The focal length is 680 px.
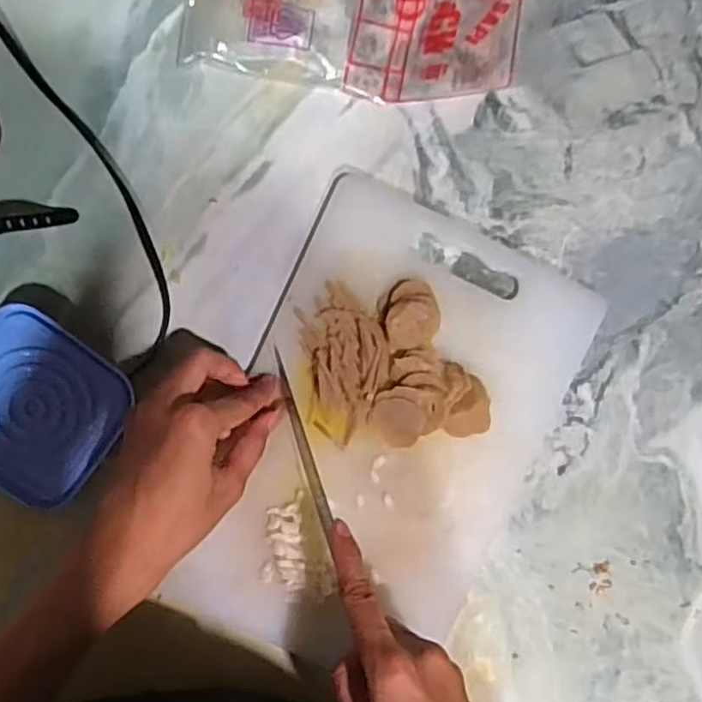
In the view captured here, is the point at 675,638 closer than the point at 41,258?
No

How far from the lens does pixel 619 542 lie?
0.48 metres

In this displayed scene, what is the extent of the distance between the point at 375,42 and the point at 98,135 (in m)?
0.18

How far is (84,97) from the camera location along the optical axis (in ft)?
1.43

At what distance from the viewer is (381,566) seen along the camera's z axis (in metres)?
0.44

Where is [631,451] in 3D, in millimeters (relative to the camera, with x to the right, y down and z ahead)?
(181, 72, 493)

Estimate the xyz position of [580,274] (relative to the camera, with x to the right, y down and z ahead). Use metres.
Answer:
(0.143, -0.044, 0.493)

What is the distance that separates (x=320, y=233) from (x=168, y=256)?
0.10m

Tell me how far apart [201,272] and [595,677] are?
38.1 cm

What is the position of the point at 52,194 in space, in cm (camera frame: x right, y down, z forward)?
(-19.1, -9.9, 42.5)

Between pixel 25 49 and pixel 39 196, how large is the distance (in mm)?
90

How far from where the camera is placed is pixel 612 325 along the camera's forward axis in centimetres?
49.2

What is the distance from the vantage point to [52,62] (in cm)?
43.2

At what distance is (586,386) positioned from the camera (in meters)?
0.49

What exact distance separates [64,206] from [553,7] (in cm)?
33.2

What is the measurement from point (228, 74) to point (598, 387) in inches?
12.34

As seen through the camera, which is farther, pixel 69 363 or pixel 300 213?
pixel 300 213

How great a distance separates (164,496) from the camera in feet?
1.13

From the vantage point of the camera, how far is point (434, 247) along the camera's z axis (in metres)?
0.47

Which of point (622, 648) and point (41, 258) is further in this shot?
point (622, 648)

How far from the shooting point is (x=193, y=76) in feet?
1.47
